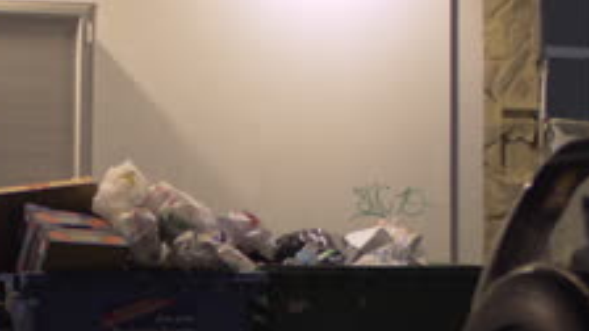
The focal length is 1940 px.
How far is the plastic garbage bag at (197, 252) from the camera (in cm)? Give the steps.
Edges: (169, 258), (222, 259)
Real size ≈ 28.3 cm
Size in pixels = √((222 - 169)² + (259 - 258)²) = 53 px
Distance from the camera = focal length · real size / size in pixels = 1940 · 28.3 / 53 = 1035.9 cm
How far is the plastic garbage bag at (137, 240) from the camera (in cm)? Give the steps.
Edges: (127, 210), (161, 264)
Real size ≈ 34.1 cm
Size in pixels = √((161 - 127)² + (264 - 210)²) = 64 px
Distance from the camera = focal length · real size / size in pixels = 1940 · 34.1 / 64 = 1033.7 cm
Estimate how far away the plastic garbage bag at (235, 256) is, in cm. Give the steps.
Edges: (217, 245), (252, 272)
Real size ≈ 24.1 cm
Size in pixels = √((252 - 217)² + (272 - 245)²) = 44 px
Distance from the camera = focal length · real size / size in pixels = 1940 · 24.1 / 44 = 1062.6 cm
